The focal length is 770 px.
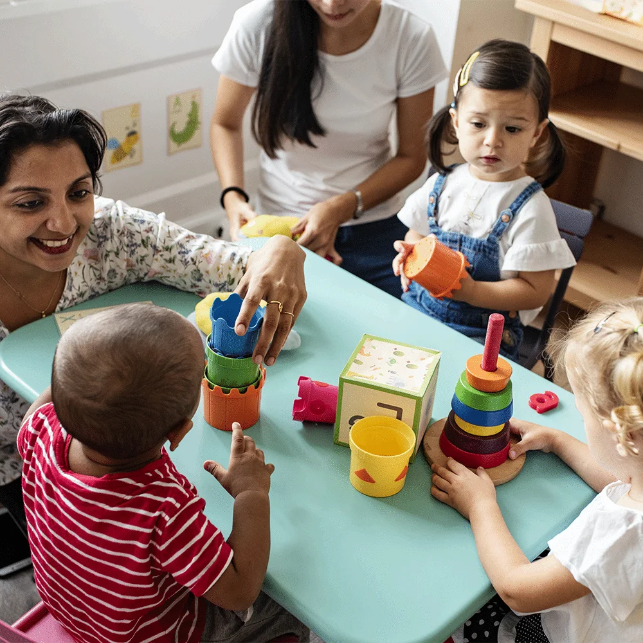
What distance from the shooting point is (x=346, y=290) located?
1.54 m

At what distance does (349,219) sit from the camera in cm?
212

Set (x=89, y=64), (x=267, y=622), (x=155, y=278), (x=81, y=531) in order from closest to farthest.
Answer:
(x=81, y=531) < (x=267, y=622) < (x=155, y=278) < (x=89, y=64)

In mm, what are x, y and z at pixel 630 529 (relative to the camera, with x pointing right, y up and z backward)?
(382, -257, -955)

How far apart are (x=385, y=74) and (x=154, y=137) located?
3.35 feet

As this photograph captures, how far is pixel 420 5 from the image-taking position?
8.58ft

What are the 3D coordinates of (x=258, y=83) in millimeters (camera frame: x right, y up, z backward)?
(-170, 639, -2076)

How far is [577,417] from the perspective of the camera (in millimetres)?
1262

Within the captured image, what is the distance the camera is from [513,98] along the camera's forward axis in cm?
160

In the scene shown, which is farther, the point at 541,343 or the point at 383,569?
the point at 541,343

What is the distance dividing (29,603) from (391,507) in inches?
39.9

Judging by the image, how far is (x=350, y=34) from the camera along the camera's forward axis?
2.02 meters

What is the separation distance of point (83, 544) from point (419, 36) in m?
1.57

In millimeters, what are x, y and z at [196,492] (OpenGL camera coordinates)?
(-167, -228, -1031)

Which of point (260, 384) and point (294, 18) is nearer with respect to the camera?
point (260, 384)

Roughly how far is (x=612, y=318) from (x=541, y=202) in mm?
741

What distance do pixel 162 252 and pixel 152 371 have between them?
645 mm

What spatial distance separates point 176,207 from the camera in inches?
117

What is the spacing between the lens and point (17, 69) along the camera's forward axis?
2.23 meters

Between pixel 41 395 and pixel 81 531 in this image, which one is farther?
pixel 41 395

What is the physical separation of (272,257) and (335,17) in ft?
2.59

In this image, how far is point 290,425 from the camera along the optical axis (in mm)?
1214

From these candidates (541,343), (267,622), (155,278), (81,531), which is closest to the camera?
(81,531)
